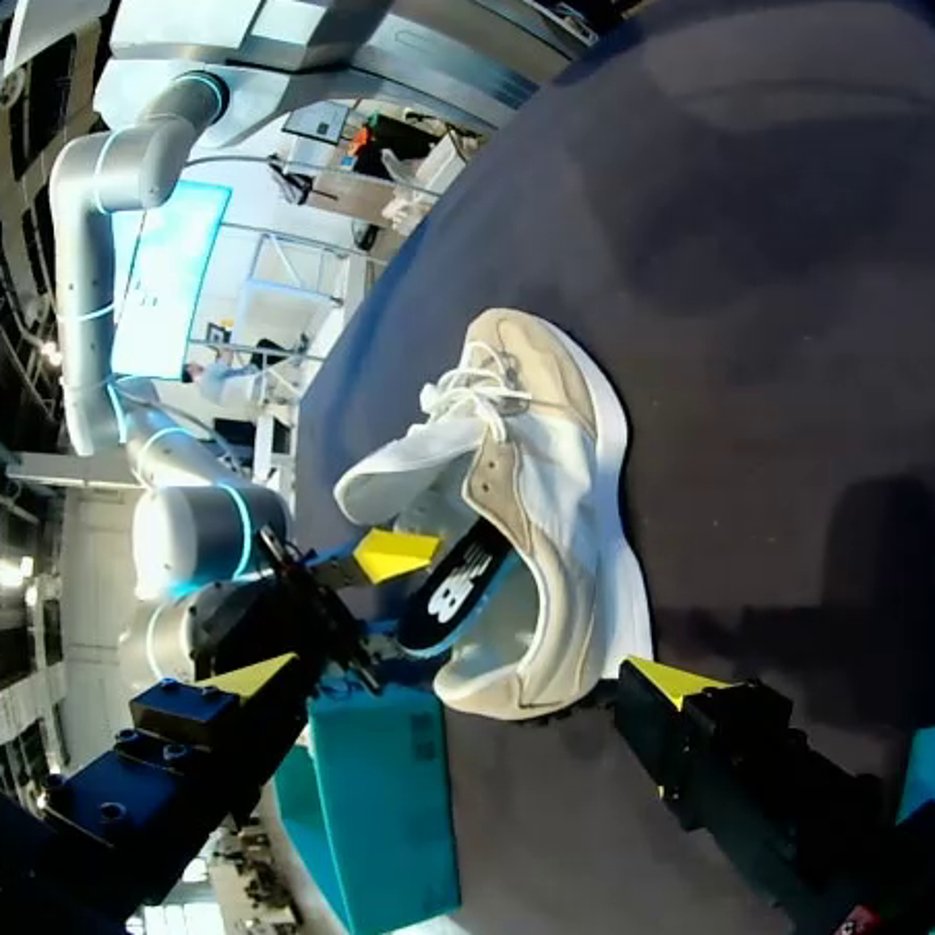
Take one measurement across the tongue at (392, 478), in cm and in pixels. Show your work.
Actual size ≈ 8.9 cm
Edge pixels: (344, 513), (477, 418)
Apparent size = sqrt((477 - 344)^2 + (513 - 418)^2) = 163 px
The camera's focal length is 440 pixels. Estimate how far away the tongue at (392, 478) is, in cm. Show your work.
Depth = focal length * actual size / apparent size = 440 * 8.9 / 163 = 24.0 cm
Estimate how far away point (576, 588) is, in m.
0.215
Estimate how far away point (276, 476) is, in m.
1.525
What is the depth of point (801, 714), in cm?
15.0
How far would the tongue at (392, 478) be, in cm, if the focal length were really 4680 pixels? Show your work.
Depth = focal length * actual size / apparent size = 4680 * 8.9 / 163 = 255.5 cm
